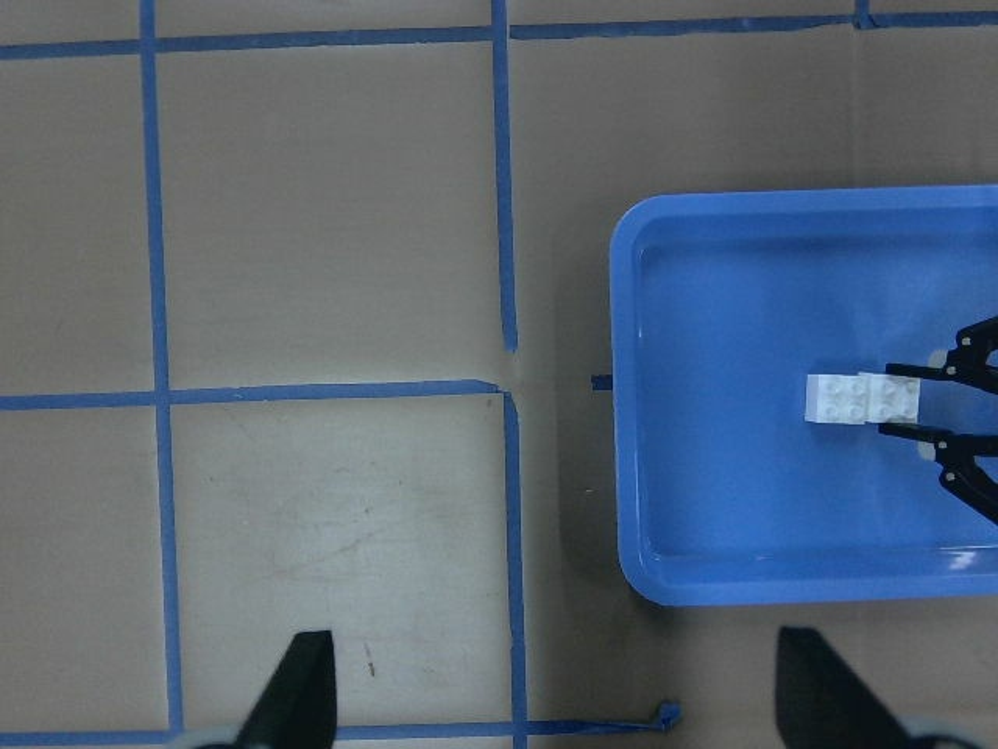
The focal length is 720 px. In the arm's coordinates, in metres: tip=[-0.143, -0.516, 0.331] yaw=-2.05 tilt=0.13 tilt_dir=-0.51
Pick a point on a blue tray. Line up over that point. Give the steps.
Blue tray: pixel (743, 292)
Spot straight below the gripper: (524, 467)
Gap right in the image ~ 0.151 m
Gap up in the image ~ 0.117 m
Image right, in the arm's axes = (cos(yaw), sin(yaw)) = (cos(-2.05), sin(-2.05)) = (-0.461, -0.887)
Image up, in the arm's axes = (-sin(yaw), cos(yaw)) = (0.887, -0.461)
Move = gap right * image right + gap up * image up = 0.151 * (-0.461, -0.887) + 0.117 * (0.887, -0.461) = (0.034, -0.188) m
New position = tip + move = (-0.143, -0.516) + (0.034, -0.188) = (-0.109, -0.704) m
Distance to move = sqrt(0.034**2 + (-0.188)**2) = 0.191 m
Already lined up (within 0.02 m)? 0.191 >= 0.02, so no
